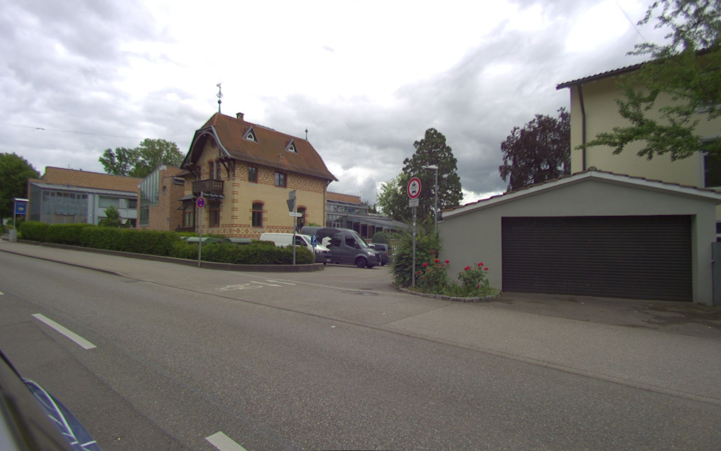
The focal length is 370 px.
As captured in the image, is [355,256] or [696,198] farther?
[355,256]

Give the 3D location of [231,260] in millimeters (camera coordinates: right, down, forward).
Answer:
(-4766, 1350, 14487)

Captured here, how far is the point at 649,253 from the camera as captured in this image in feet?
30.4

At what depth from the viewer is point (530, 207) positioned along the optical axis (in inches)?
394

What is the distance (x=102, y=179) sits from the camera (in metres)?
57.9

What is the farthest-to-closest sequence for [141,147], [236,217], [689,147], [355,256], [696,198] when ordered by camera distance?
[141,147]
[236,217]
[355,256]
[689,147]
[696,198]

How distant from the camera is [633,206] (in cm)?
918

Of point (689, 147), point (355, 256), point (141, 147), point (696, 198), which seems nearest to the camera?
point (696, 198)

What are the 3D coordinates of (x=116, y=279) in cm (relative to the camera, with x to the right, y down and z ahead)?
(-634, 142, 996)

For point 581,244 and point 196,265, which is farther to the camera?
point 196,265

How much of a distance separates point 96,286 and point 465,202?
937 cm

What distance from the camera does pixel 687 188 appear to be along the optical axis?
883 centimetres

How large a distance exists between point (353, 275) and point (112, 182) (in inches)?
2378

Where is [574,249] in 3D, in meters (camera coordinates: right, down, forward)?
(5.78, 0.64, 9.87)

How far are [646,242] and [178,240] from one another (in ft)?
57.4

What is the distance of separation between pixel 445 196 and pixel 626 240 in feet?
184

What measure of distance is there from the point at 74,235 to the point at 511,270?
27569mm

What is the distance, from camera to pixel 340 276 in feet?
41.8

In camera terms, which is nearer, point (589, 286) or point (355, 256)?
point (589, 286)

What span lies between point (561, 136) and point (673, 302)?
48.3 m

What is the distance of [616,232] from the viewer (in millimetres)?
9561

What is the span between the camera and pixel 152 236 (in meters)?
18.7

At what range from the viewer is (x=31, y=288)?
24.9 feet
